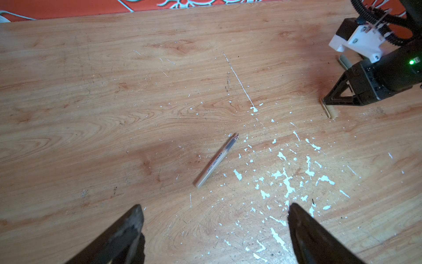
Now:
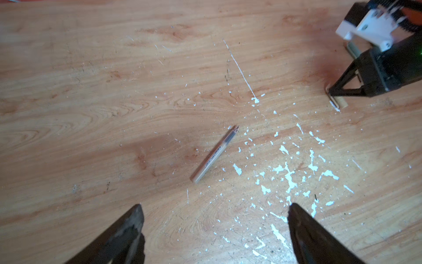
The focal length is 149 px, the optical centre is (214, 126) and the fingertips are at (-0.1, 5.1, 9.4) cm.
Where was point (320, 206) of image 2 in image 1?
[318, 210]
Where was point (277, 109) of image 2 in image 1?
[275, 117]
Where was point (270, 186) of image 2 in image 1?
[269, 191]
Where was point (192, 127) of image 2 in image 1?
[194, 135]
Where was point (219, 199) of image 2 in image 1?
[220, 203]
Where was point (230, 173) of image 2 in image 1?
[231, 179]
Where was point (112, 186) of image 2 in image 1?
[118, 190]
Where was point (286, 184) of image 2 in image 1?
[285, 189]
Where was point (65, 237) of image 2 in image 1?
[73, 240]
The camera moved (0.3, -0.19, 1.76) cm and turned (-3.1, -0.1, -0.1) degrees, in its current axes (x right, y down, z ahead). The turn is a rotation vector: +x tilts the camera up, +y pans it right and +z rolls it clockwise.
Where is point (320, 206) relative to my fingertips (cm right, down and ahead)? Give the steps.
In image 1: (318, 210)
Lens distortion: small
With the camera's turn undone = (318, 210) rotated by (3.1, 0.1, 0.1) degrees = (315, 200)
Shift in y = 200 − 206 = -6 px, too small to triangulate
Depth by eye ≈ 25.2 cm
Right of the camera ≈ 18.0 cm
Down from the camera ≈ 12.7 cm
Offset = (right, down, depth) − fingertips = (18.0, 12.7, 25.2) − (-0.1, 5.1, 9.4) = (18.1, 7.6, 15.8) cm
Between the fingers? no
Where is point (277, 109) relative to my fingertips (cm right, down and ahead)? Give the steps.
In image 1: (275, 117)
Lens distortion: small
With the camera's turn undone = (275, 117) rotated by (3.1, 0.1, 0.1) degrees = (276, 109)
Shift in x = 276 − 277 = -1 px, too small to triangulate
Depth by eye ≈ 31.1 cm
Right of the camera ≈ 13.2 cm
Down from the camera ≈ -3.4 cm
Offset = (right, down, depth) − fingertips = (13.2, -3.4, 31.1) − (-0.1, 5.1, 9.4) = (13.3, -8.5, 21.7) cm
Between the fingers? no
